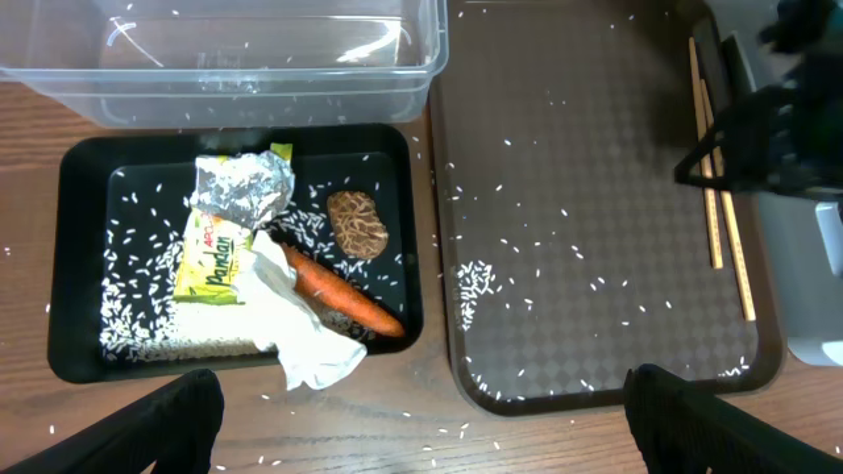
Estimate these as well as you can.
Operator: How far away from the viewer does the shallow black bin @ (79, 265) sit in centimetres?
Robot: I'd say 33.4cm.
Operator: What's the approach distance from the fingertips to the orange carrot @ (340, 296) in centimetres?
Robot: Around 21.3cm to go.
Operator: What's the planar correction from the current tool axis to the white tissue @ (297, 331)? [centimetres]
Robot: To line the gripper up with the white tissue @ (297, 331) in its own frame, it should move 8.6cm left and 11.3cm down.
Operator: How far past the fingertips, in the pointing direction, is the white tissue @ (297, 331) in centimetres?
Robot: 16.2cm ahead.
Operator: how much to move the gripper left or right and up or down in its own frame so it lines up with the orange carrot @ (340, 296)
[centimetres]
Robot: To center the orange carrot @ (340, 296) on the tool axis, the gripper moves 6.7cm left and 12.0cm down.
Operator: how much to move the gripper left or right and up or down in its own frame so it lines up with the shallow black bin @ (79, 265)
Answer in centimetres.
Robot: It's 27.2cm left and 9.4cm down in the gripper's frame.
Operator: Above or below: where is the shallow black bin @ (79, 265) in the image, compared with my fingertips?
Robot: In the image, the shallow black bin @ (79, 265) is above the fingertips.
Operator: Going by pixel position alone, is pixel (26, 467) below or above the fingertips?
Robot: Pixel (26, 467) appears below the fingertips in the image.
